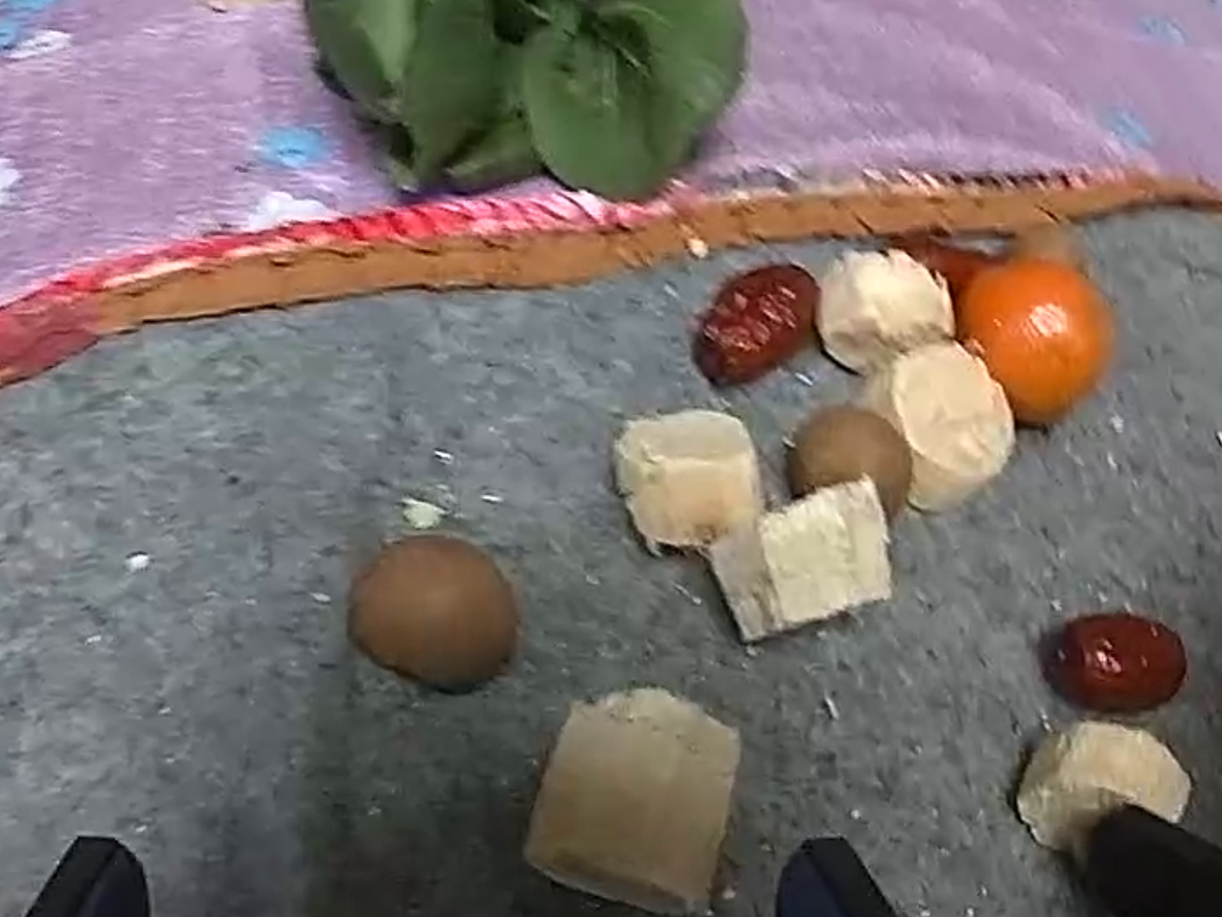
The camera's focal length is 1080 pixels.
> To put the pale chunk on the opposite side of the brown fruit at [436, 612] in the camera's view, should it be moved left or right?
Left
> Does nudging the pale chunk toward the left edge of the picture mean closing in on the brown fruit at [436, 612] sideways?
Yes
